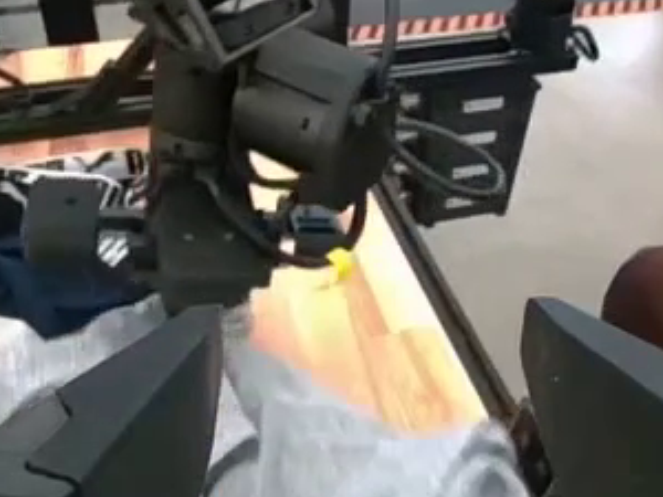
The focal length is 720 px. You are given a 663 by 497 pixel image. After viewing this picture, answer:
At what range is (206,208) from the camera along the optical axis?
0.394 metres

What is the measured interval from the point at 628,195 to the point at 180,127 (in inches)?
75.17

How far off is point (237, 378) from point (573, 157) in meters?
1.916

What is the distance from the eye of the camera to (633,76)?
8.528 ft

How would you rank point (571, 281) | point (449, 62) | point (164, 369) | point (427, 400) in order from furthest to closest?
point (571, 281), point (449, 62), point (427, 400), point (164, 369)

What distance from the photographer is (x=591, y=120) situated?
2.346 meters

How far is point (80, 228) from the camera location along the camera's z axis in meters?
0.407

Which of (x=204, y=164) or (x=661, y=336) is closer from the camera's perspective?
(x=204, y=164)

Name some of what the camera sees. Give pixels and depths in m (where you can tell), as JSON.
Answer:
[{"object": "navy cloth", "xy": [25, 281]}, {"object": "grey garment", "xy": [334, 480], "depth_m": 0.435}]

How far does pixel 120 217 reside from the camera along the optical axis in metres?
0.416

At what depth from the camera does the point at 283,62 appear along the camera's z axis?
347 millimetres

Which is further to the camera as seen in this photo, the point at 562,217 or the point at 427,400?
the point at 562,217

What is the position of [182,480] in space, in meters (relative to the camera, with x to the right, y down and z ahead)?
(-0.017, 0.027, 0.085)

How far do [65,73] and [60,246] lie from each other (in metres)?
0.436

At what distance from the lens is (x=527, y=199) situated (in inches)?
79.14

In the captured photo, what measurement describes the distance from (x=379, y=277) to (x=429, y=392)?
112 millimetres

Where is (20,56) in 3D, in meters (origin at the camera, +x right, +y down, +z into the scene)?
(-0.354, -0.219, 0.798)

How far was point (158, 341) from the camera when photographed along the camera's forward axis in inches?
3.46
